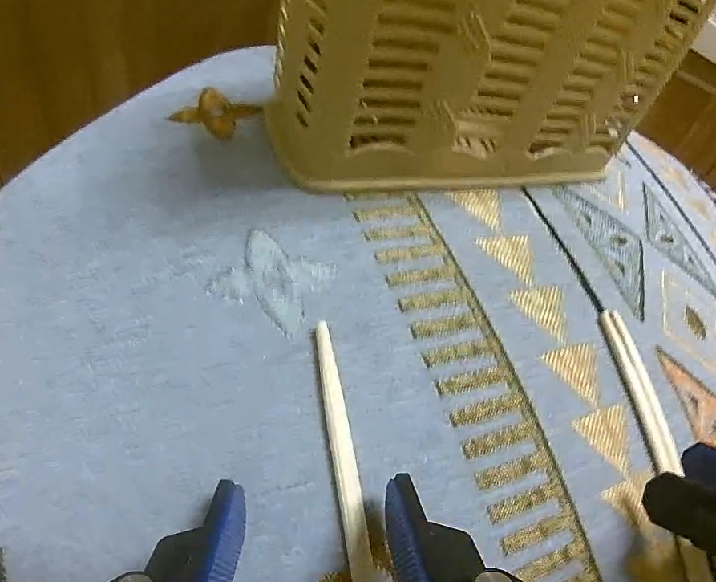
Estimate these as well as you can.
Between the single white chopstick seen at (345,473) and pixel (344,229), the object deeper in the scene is pixel (344,229).
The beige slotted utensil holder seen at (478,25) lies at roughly 146 mm from the camera.
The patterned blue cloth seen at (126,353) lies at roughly 139 mm from the camera.
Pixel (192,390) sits 137 mm from the camera.
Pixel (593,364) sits 175 mm from the camera.
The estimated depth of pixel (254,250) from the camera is 171 mm.
